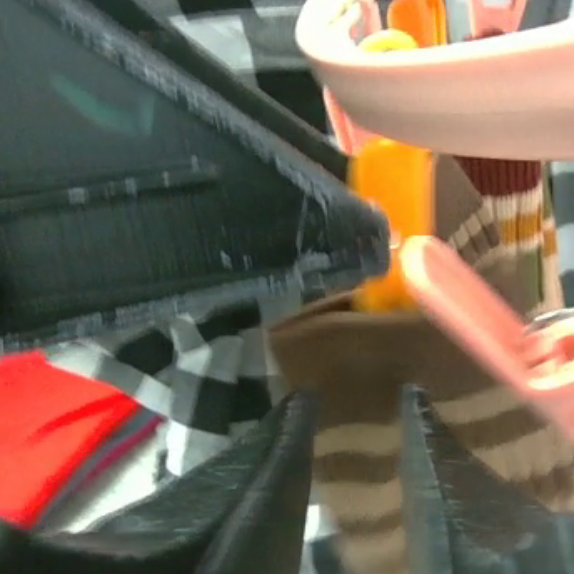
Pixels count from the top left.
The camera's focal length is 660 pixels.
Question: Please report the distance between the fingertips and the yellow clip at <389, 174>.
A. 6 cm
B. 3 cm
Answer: A.

